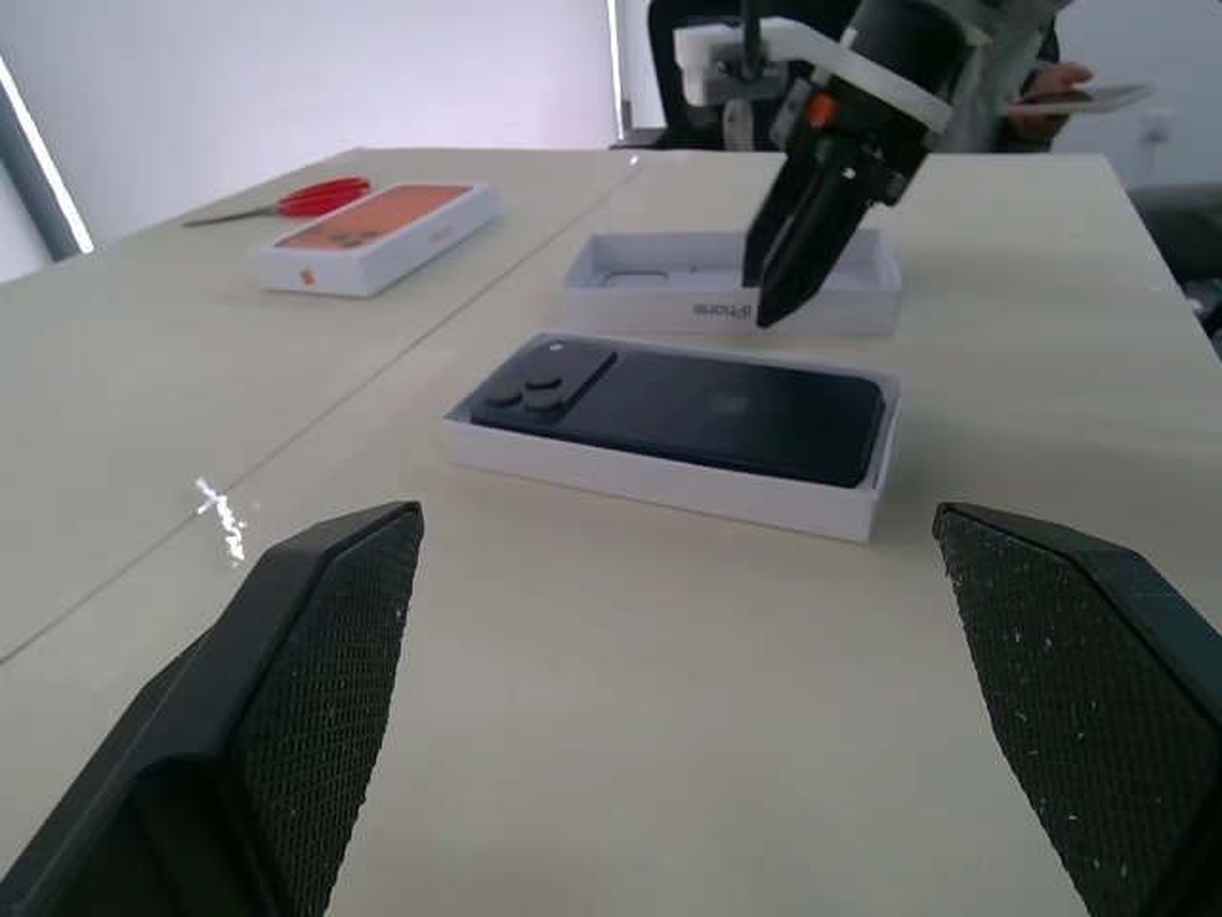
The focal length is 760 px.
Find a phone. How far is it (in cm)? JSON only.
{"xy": [833, 421], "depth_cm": 27.9}
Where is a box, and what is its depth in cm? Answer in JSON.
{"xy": [375, 239], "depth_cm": 49.5}
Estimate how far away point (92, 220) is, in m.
0.894
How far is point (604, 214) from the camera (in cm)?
59.4
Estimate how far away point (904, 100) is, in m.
0.302
